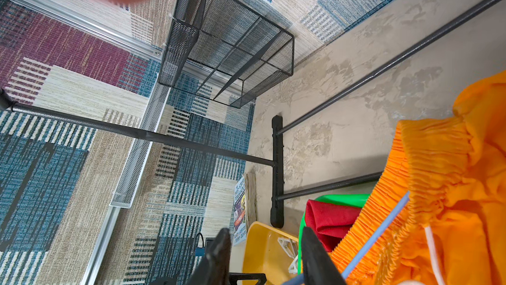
> What left-right shift would put the TCP in line with the green tray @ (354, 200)? I need it in cm. No need to be exact. Answer in a sentence.
My estimate is 13 centimeters to the right.
> how far do the fingers have to go forward to get to the green tray
I need it in cm. No need to be exact. Tell me briefly.
16 centimeters or so.
